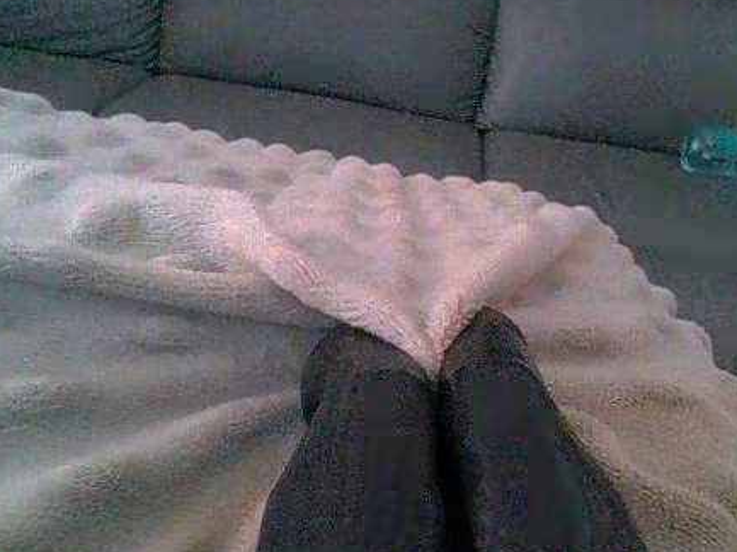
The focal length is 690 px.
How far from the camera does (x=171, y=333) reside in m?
0.109

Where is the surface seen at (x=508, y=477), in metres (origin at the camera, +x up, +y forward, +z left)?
(-0.019, 0.064, -0.013)

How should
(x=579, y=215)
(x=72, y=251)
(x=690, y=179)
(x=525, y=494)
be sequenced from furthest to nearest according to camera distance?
(x=690, y=179)
(x=579, y=215)
(x=72, y=251)
(x=525, y=494)

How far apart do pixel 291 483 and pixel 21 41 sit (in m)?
1.192

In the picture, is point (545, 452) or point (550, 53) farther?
point (550, 53)

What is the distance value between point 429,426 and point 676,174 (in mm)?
1005

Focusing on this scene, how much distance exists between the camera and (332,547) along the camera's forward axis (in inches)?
2.26

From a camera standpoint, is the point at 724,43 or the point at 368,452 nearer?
the point at 368,452

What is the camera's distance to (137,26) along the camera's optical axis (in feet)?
3.543

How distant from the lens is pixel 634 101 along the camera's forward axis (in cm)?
102.2

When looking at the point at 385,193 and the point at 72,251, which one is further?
the point at 385,193

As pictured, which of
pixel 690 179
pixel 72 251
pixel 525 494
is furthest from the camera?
pixel 690 179

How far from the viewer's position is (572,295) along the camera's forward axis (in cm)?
14.0

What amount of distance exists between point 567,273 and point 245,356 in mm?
76

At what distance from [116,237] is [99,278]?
0.011 meters

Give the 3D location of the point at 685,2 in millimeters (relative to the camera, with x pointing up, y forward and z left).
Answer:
(396, 1004, -459)

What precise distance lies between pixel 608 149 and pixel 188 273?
1003 millimetres

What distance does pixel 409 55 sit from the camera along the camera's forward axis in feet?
3.444

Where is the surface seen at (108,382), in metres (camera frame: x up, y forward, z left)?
(-0.016, 0.102, 0.039)

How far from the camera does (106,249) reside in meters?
0.113

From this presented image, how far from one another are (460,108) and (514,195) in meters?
0.911

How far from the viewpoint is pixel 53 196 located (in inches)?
4.89

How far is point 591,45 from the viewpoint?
3.329ft
